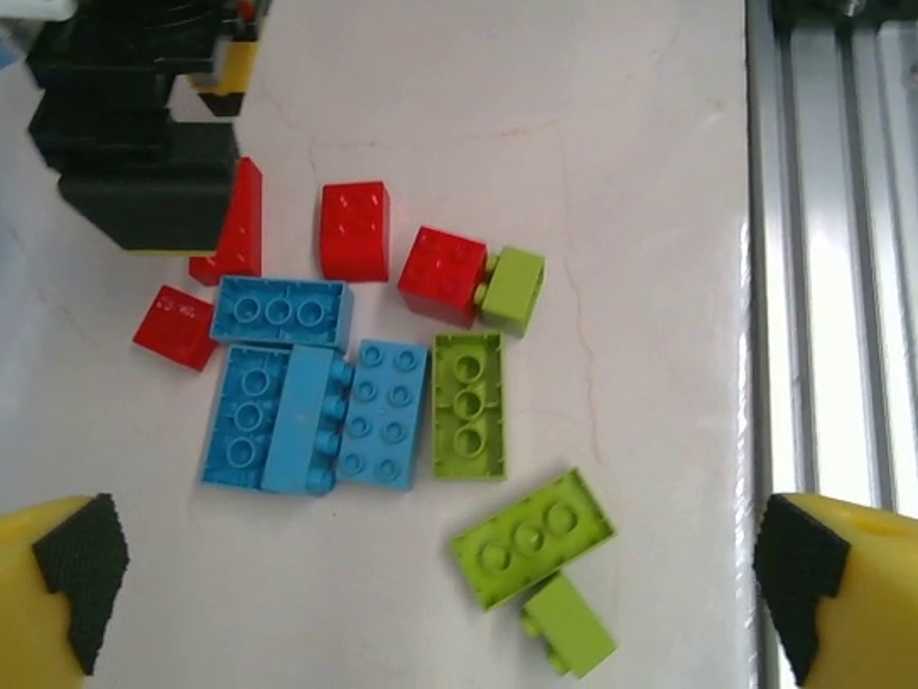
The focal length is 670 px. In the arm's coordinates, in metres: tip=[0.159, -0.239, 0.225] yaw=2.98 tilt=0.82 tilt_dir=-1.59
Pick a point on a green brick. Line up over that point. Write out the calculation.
Green brick: pixel (542, 532)
Spot straight below the gripper: (509, 534)
Error right in the picture ≈ 0.013 m
Error up in the picture ≈ 0.000 m
Picture right, in the arm's axes = (cos(yaw), sin(yaw)) = (cos(2.98), sin(2.98)) = (-0.987, 0.161)
Picture up, in the arm's axes = (-sin(yaw), cos(yaw)) = (-0.161, -0.987)
Move = error right × picture right + error up × picture up = 0.013 × (-0.987, 0.161) + 0.000 × (-0.161, -0.987) = (-0.013, 0.002) m
Goal = tip + move = (0.159, -0.239) + (-0.013, 0.002) = (0.146, -0.237) m
Distance to move = √((-0.013)² + 0.002²) = 0.013 m
Already lined up (within 0.02 m)? 0.013 < 0.02, so yes
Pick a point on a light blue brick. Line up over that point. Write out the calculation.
Light blue brick: pixel (306, 443)
Spot straight below the gripper: (509, 534)
Error right in the picture ≈ -0.083 m
Error up in the picture ≈ 0.036 m
Picture right, in the arm's axes = (cos(yaw), sin(yaw)) = (cos(2.98), sin(2.98)) = (-0.987, 0.161)
Picture up, in the arm's axes = (-sin(yaw), cos(yaw)) = (-0.161, -0.987)
Move = error right × picture right + error up × picture up = -0.083 × (-0.987, 0.161) + 0.036 × (-0.161, -0.987) = (0.076, -0.049) m
Goal = tip + move = (0.159, -0.239) + (0.076, -0.049) = (0.235, -0.288) m
Distance to move = √(0.076² + (-0.049)²) = 0.090 m
Already lined up (within 0.02 m)? 0.090 ≥ 0.02, so no
